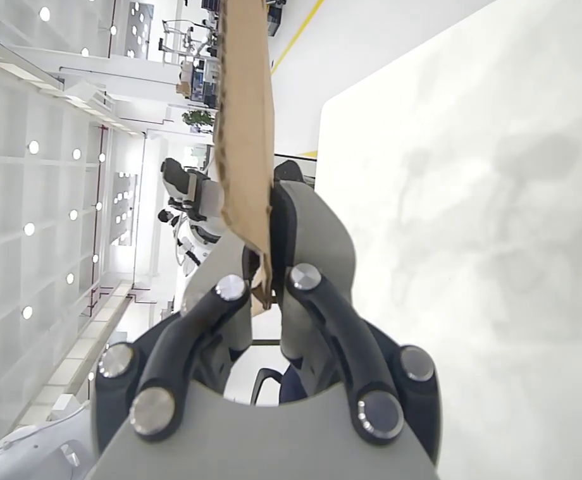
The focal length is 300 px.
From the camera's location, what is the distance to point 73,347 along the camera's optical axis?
5829 mm

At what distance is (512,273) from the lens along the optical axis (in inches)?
11.18

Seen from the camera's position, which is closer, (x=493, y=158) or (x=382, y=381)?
(x=382, y=381)

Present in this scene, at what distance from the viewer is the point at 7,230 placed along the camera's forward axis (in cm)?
434.7

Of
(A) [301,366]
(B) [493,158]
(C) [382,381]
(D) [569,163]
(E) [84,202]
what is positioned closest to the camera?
(C) [382,381]

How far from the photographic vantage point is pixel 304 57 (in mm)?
2550

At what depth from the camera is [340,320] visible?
0.080 m

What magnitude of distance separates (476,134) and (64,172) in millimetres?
7169

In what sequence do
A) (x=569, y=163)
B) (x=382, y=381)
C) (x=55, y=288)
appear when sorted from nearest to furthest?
1. (x=382, y=381)
2. (x=569, y=163)
3. (x=55, y=288)

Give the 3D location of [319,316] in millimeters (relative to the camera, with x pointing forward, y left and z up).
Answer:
(82, -7, -20)

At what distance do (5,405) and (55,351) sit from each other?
46.22 inches

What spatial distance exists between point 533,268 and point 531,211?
1.97 inches

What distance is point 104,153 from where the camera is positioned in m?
6.328

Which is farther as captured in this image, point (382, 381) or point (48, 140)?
point (48, 140)

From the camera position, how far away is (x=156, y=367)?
6.6cm

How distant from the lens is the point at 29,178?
467.4 cm

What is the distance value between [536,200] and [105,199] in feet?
25.389

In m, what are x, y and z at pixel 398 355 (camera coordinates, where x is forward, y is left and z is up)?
(0.078, -0.026, -0.029)

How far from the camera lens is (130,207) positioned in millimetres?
6612

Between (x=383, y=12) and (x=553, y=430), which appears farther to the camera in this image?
(x=383, y=12)

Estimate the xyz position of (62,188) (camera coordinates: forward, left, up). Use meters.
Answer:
(5.545, 4.588, 0.996)

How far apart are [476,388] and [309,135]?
2261mm

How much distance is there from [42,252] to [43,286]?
0.636 m
